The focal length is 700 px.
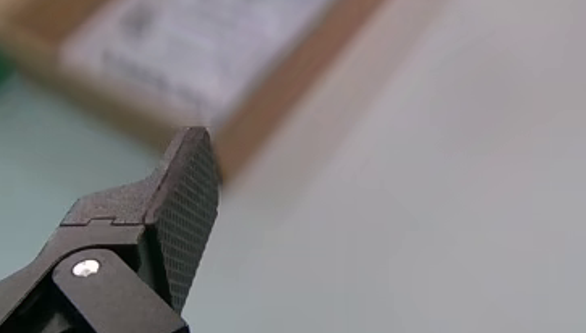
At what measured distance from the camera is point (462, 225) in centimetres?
34.5

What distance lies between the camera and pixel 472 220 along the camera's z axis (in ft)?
1.133

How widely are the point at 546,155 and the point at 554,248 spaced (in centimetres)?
5.2

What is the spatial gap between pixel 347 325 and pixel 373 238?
0.045 m

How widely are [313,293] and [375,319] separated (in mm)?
33

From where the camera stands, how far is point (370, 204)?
36.5 cm

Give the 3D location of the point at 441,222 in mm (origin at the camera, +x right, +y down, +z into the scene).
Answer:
(75, 28, 350)

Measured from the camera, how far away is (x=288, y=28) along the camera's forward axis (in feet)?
1.460

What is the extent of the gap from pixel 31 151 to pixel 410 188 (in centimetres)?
23.1

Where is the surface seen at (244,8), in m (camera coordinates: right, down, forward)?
(-0.031, -0.104, 0.464)

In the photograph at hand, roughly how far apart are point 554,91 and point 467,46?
0.200 feet

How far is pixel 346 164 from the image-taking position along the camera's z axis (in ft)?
1.253

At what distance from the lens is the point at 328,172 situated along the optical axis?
382mm

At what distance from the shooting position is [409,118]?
38.8 centimetres

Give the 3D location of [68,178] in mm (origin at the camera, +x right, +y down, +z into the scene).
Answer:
(-126, 6, 425)

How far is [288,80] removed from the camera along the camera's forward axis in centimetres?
39.4

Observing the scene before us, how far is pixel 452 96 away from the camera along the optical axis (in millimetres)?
388

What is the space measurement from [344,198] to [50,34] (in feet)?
0.761
